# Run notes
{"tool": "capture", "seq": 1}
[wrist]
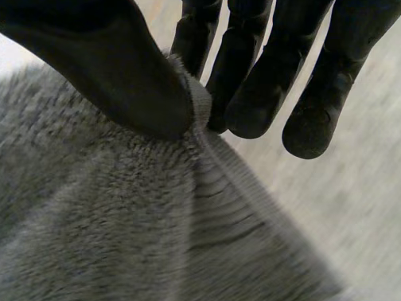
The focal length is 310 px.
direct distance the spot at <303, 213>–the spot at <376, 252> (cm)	12
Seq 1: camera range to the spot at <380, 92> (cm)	50
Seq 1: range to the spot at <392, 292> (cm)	44
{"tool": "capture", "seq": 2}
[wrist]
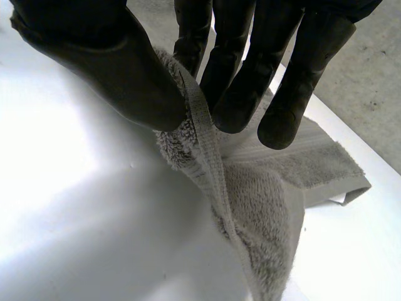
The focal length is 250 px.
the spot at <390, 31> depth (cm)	55
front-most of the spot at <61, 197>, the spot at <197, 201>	spot at <61, 197>
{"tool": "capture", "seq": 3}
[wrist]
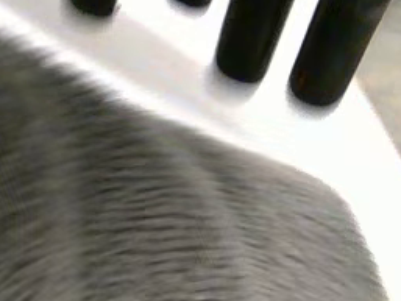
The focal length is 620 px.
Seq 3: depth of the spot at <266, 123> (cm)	54
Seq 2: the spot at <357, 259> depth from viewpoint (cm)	28
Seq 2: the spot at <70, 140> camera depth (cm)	20
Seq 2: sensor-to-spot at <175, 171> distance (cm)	22
